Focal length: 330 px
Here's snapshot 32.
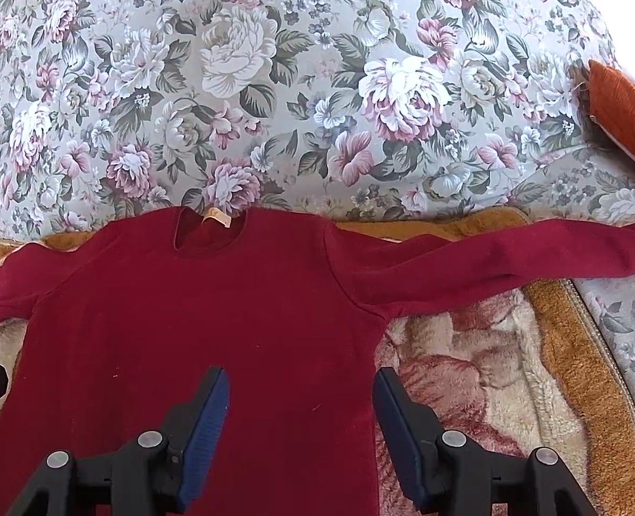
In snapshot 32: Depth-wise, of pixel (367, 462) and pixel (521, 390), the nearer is pixel (367, 462).
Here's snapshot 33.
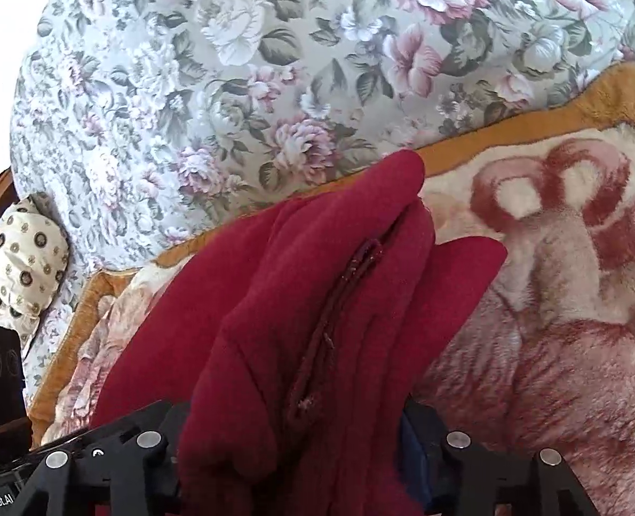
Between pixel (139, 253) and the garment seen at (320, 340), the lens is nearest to the garment seen at (320, 340).
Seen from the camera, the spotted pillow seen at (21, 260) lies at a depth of 0.516 m.
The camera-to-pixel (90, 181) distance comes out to 0.533 m.
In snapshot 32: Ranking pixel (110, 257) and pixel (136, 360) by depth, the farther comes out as pixel (110, 257).
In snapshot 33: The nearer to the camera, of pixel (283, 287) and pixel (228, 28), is pixel (283, 287).
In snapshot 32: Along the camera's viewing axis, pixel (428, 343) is 0.260 m out.
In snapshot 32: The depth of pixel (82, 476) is 0.052 m.
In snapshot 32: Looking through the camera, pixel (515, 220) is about 0.353 m away.
